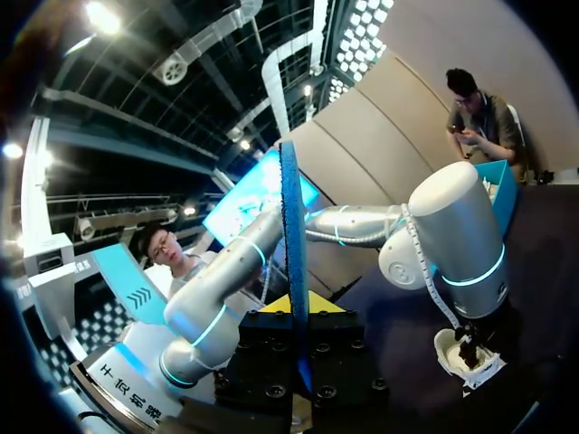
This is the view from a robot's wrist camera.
Out of the spot at pixel <302, 89> and the spot at pixel <205, 121>, closest to the camera is the spot at pixel <205, 121>.
Of the spot at pixel <238, 129> and the spot at pixel <216, 306>, the more distant from the viewpoint is the spot at pixel <238, 129>.
The distance from the spot at pixel <302, 89> to the spot at pixel <241, 197> is 546 cm.
Out of the spot at pixel <241, 197> and the spot at pixel <392, 327>, closest to the camera is the spot at pixel <392, 327>.
The Euclidean distance from the spot at pixel <205, 121> to the spot at pixel <400, 334> measures 603 cm.
The estimated distance from the spot at pixel <216, 306> to the spot at pixel <238, 129> is 614 cm.
